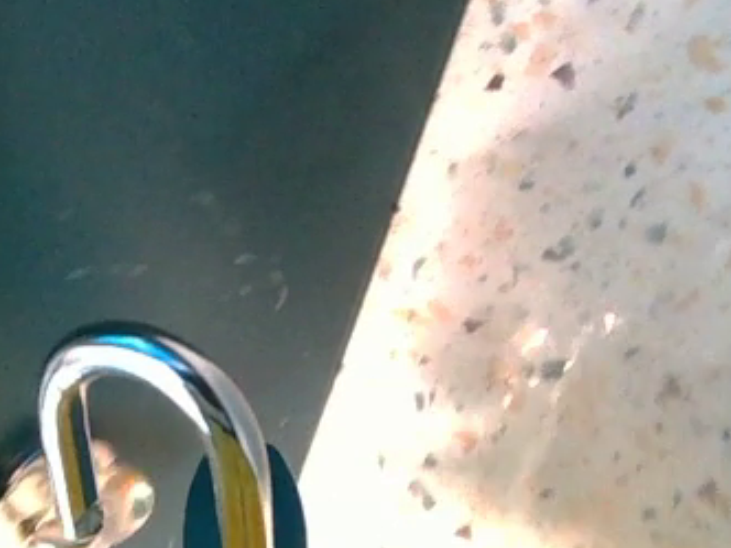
- pixel x=465, y=29 camera range: 10.1 cm
- pixel x=269, y=144 camera range: 8.8 cm
- pixel x=412, y=357 camera range: 11.3 cm
